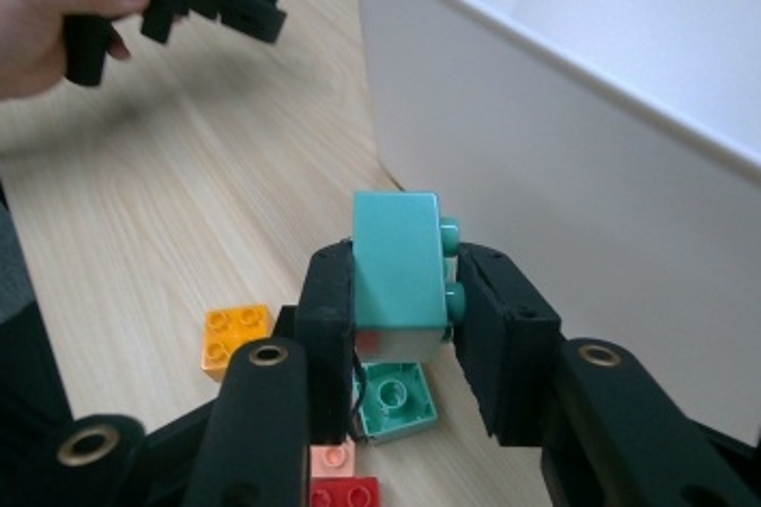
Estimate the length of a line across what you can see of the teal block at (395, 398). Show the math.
Real span ≈ 3.2 cm
Edges: (361, 407), (428, 390)
Span in pixels = √((428 - 361)² + (407 - 390)²) = 69 px
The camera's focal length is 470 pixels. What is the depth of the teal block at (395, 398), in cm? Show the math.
Depth = focal length × real span / span in pixels = 470 × 3.2 / 69 = 21.8 cm
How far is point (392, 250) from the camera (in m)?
0.106
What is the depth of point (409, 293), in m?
0.098
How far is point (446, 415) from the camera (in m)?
0.220
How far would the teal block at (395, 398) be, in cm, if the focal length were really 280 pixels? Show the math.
Depth = focal length × real span / span in pixels = 280 × 3.2 / 69 = 13.0 cm
